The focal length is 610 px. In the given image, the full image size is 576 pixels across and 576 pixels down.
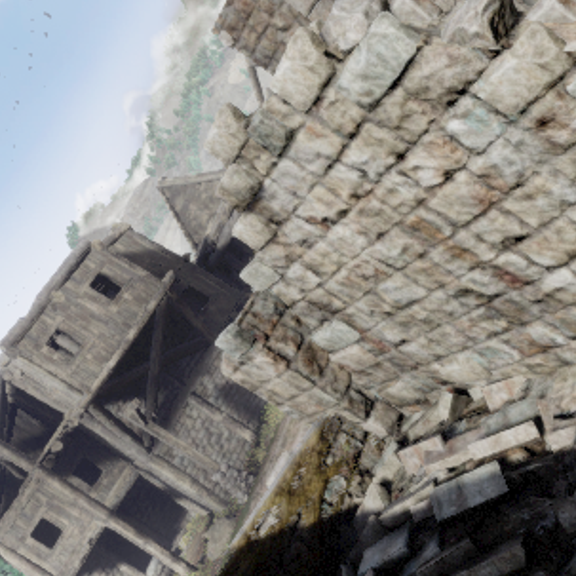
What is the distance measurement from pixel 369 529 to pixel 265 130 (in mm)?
4349

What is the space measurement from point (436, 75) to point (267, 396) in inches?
233

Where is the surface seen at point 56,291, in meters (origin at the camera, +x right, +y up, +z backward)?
(-7.48, -0.14, -19.25)

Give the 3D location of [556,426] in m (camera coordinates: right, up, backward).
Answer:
(2.54, -1.33, -5.88)

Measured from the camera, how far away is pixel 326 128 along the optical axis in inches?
204

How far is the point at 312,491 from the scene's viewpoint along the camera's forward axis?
313 inches

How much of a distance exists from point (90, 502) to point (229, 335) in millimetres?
14202

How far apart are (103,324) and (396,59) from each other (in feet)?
55.1

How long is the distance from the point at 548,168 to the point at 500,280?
1388 millimetres

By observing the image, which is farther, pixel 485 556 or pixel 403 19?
pixel 485 556

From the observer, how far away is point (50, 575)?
67.3ft

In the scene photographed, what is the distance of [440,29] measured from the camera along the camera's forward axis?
14.5ft

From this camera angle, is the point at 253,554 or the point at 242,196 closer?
the point at 242,196

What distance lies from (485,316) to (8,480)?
2459 centimetres

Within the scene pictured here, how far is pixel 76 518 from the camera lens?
70.4ft

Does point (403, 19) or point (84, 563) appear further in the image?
point (84, 563)

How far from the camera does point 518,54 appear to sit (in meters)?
3.98

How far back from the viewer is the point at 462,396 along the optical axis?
23.7 feet

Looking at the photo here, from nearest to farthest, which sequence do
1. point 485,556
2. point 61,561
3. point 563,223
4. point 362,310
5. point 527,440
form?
point 563,223 → point 485,556 → point 527,440 → point 362,310 → point 61,561

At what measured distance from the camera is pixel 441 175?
505cm

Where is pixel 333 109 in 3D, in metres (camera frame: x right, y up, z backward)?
(0.36, 1.46, -5.00)

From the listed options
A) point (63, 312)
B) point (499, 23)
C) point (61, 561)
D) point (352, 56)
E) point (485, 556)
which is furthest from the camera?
point (61, 561)

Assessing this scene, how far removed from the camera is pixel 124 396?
21015mm
